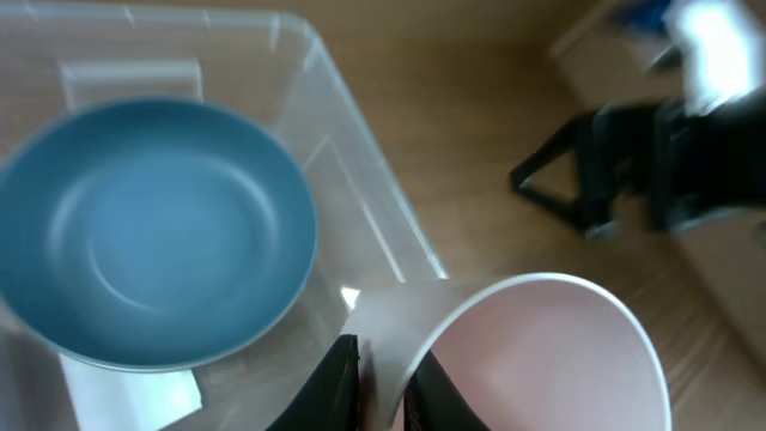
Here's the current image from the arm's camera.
Horizontally, the light blue bowl at pixel (158, 213) is offset from the gripper to the left.
Projected onto the approach axis, the distance from the fingertips to the light blue bowl at pixel (158, 213) comes to 20.4 centimeters.
